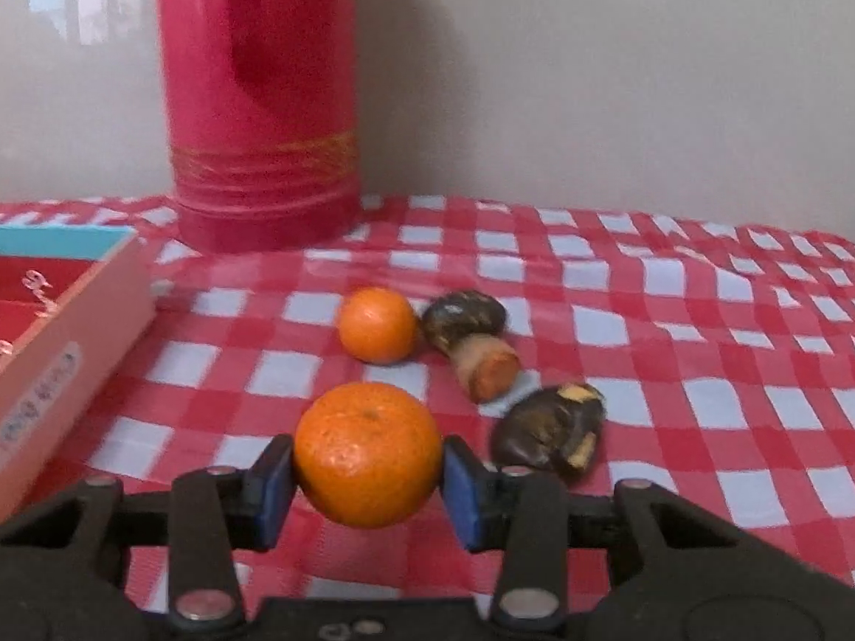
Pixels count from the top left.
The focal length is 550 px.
**Do you know how wide the orange tangerine is? Use cm.**
3.4 cm

**Judging from the image, how far is the tall red thermos seen at (262, 39) from the dark brown fruit seen at (550, 426)? Use cm.**
27.0 cm

**Looking at this photo, what's the depth of the red-lined box? Use cm.**
20.4 cm

